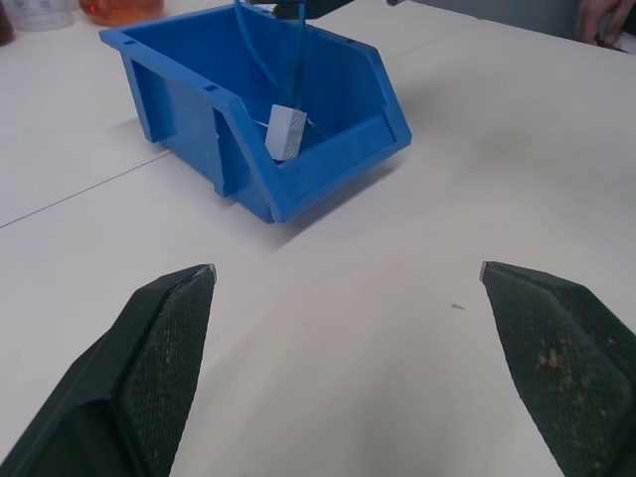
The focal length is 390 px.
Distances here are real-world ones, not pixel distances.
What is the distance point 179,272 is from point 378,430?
11.5cm

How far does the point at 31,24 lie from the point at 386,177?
1.718 feet

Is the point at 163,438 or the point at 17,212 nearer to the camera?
the point at 163,438

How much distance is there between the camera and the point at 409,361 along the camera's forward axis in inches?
7.17

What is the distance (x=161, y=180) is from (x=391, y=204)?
0.16 meters

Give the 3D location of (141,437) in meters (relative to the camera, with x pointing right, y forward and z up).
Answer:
(-0.028, 0.062, -0.031)

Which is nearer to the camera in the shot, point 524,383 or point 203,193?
point 524,383

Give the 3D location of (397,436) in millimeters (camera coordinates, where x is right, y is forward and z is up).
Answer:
(32, 159, -80)

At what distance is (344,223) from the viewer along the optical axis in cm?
25.6

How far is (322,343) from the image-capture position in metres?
0.19

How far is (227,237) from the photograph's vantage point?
243 millimetres

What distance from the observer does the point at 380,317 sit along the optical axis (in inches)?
7.96

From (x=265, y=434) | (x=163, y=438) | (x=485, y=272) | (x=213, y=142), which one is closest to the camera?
(x=163, y=438)

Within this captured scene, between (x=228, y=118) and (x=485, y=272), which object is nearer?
(x=485, y=272)

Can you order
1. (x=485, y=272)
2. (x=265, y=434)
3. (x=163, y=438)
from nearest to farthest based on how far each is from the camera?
(x=163, y=438) < (x=485, y=272) < (x=265, y=434)

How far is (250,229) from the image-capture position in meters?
0.25

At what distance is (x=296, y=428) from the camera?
0.16 meters

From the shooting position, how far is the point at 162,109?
270 mm

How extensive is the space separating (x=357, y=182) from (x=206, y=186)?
0.354 ft

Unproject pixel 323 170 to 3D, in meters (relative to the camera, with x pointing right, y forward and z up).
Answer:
(0.003, 0.230, 0.041)

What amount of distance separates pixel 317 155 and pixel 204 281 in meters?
0.15

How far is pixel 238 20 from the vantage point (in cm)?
30.2

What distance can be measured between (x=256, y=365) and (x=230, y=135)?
124 mm
